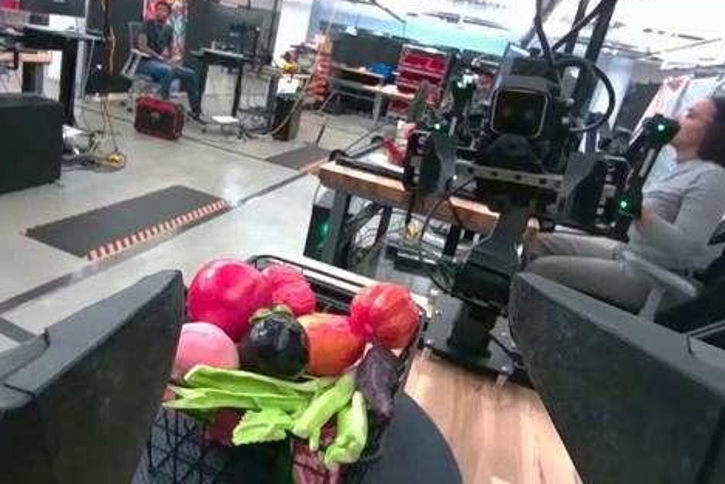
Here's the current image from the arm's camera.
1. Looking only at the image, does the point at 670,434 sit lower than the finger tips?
yes
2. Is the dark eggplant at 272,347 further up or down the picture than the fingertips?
down
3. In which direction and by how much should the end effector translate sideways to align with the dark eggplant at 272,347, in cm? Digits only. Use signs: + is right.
-4
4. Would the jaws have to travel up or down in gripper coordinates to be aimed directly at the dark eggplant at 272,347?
down
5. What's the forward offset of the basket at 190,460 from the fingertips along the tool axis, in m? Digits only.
0.26
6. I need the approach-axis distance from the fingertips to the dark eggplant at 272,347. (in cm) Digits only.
26
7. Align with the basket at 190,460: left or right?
left
